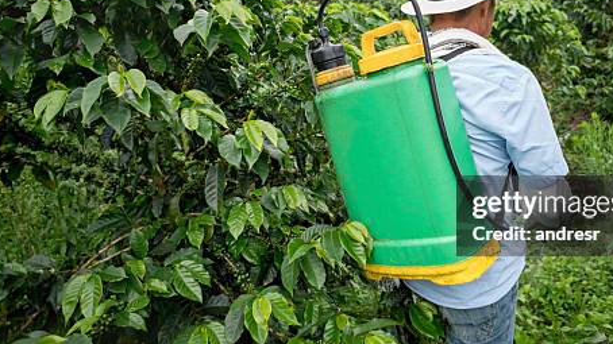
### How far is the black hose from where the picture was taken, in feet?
4.4 ft from the camera.

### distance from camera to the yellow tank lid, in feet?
About 4.4 ft from the camera.

